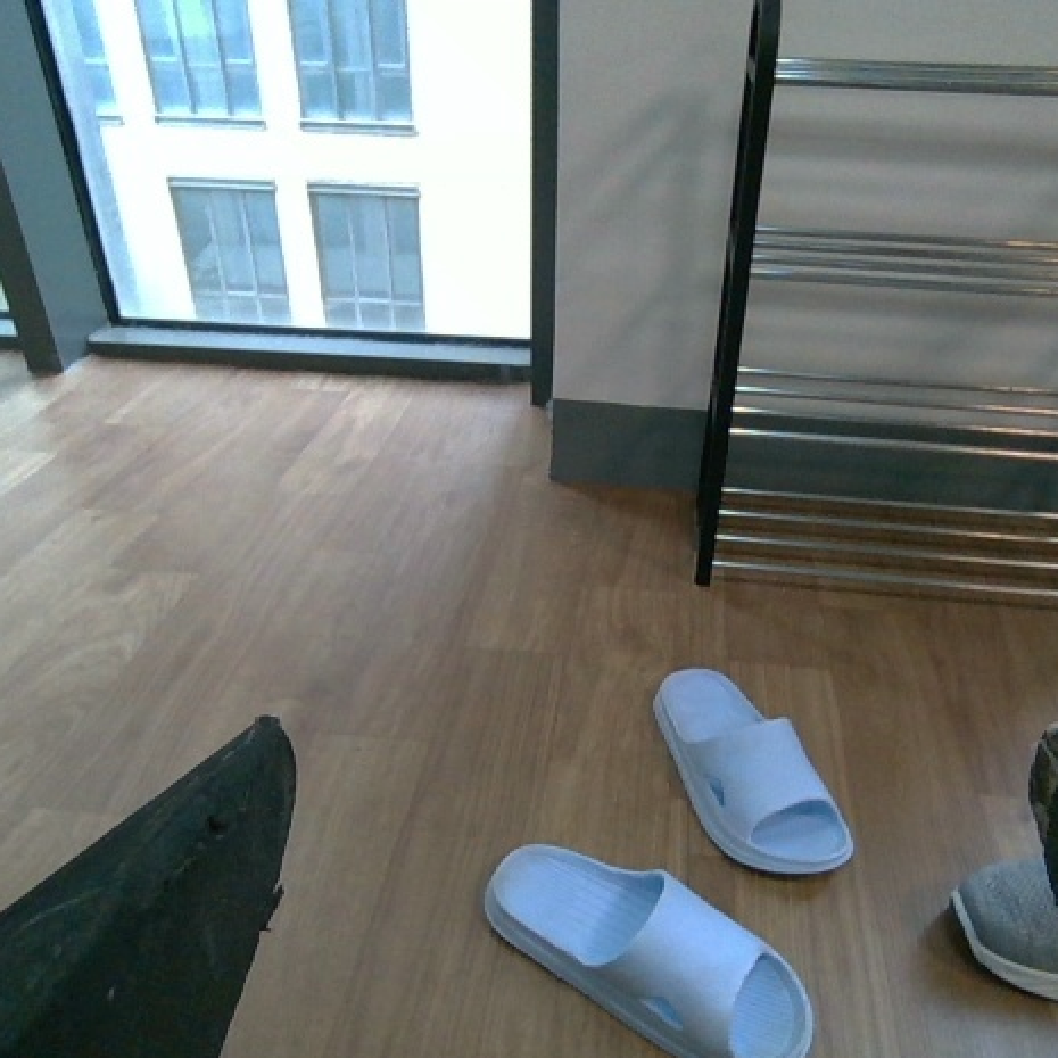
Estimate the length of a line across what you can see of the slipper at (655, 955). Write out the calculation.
Actual size ≈ 9.0 cm
Edge pixels: (615, 1014), (697, 896)
Apparent size = √((697 - 615)² + (1014 - 896)²) = 144 px
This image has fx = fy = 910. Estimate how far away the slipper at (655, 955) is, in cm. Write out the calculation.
Depth = focal length · actual size / apparent size = 910 · 9.0 / 144 = 56.9 cm
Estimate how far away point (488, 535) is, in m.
1.085
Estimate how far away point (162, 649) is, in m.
0.903
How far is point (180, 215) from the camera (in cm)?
175.5
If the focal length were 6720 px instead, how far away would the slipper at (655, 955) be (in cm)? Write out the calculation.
Depth = focal length · actual size / apparent size = 6720 · 9.0 / 144 = 420.0 cm
